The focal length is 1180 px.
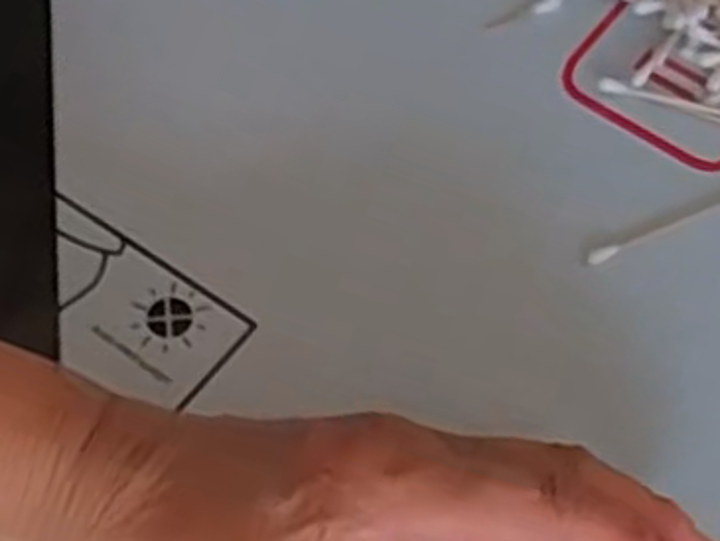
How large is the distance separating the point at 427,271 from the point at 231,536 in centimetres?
15.1

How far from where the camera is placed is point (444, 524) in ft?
0.879

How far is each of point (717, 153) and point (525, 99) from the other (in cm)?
6.9

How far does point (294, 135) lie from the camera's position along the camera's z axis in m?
0.412

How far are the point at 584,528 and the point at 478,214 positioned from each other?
0.472 feet

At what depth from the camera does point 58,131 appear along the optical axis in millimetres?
405

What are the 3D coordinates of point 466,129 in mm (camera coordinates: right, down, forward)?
(37, -48, 411)

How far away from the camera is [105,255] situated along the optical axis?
38.6 centimetres

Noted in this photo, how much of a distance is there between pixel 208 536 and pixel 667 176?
0.711 feet

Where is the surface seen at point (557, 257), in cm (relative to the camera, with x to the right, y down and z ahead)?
(6.5, -0.4, 38.5)

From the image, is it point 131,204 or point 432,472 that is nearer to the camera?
point 432,472

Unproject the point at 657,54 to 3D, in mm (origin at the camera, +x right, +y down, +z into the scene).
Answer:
(106, -77, 420)

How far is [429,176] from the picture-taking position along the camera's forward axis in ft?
1.316

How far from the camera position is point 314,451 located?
10.70 inches

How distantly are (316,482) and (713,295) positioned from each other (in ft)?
0.559

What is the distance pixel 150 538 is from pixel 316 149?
178mm

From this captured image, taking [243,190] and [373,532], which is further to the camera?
[243,190]

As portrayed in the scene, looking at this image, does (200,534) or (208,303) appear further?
(208,303)

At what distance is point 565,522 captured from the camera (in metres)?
0.273

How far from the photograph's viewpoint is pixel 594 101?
16.35 inches

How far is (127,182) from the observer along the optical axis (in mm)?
398
